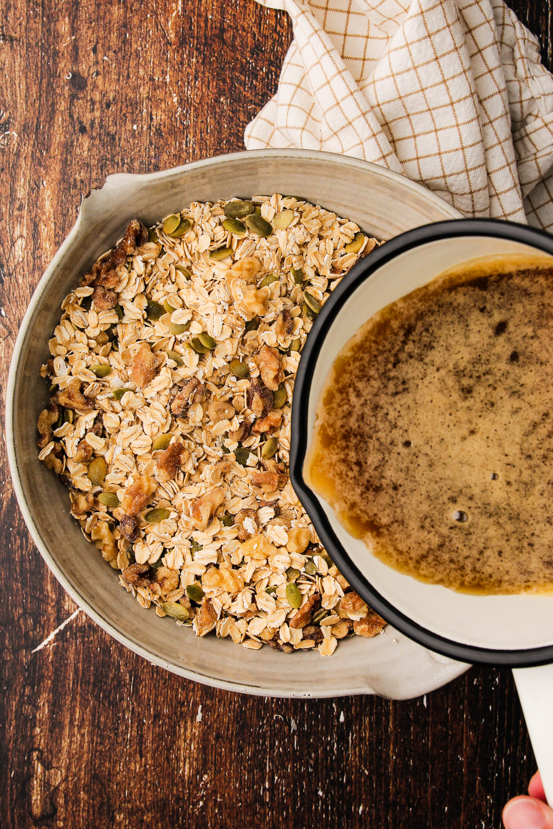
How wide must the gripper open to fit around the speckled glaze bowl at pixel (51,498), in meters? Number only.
0.255
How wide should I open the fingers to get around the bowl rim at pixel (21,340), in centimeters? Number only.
25.9
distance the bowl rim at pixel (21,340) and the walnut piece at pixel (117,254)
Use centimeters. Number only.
6.2
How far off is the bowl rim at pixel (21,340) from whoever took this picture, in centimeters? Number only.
34.5
